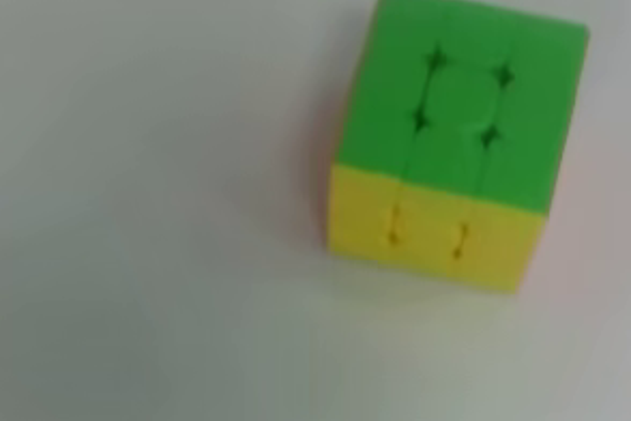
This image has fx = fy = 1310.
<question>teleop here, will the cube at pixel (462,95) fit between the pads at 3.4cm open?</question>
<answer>no</answer>
